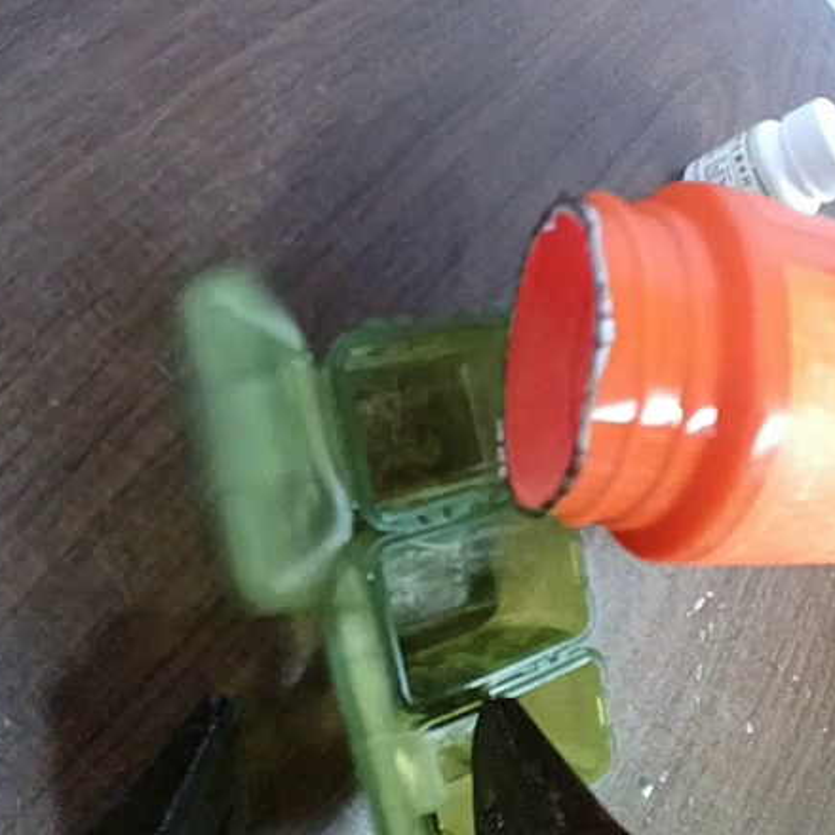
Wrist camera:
With the orange bottle at 727,358 as the reference, is the small white bottle at 803,160 down or up on screen?
Options: up | down
up
Will the fingertips stop short of the small white bottle at 803,160 if the gripper is pushed forward 3 centimetres?
Options: Yes | No
Yes
Which is it for the small white bottle at 803,160 to reach the orange bottle at 727,358: farther from the camera, or closer to it?
Options: farther | closer
closer
Going sideways, which direction moves the gripper away from the small white bottle at 803,160: right or left?
Options: right | left
left
Does the gripper move away from the orange bottle at 727,358 when it travels right?
Options: No | Yes
No
